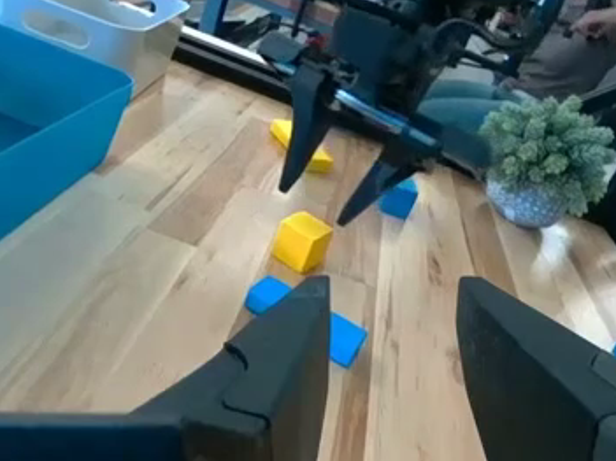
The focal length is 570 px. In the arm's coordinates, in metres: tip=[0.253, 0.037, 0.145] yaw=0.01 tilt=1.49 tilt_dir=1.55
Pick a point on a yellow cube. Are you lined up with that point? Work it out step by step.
Yellow cube: pixel (304, 242)
Going straight down, the gripper lands: below the image
Gap right in the image ≈ 0.003 m
Gap up in the image ≈ 0.266 m
Image right, in the arm's axes = (cos(yaw), sin(yaw)) = (cos(0.01), sin(0.01)) = (1.000, 0.010)
Image up, in the arm's axes = (-sin(yaw), cos(yaw)) = (-0.010, 1.000)
Move = gap right × image right + gap up × image up = 0.003 × (1.000, 0.010) + 0.266 × (-0.010, 1.000) = (0.000, 0.266) m
New position = tip + move = (0.253, 0.037) + (0.000, 0.266) = (0.253, 0.303) m
Length of the move = √(0.000² + 0.266²) = 0.266 m
Lined up (within 0.02 m)? 0.266 ≥ 0.02, so no
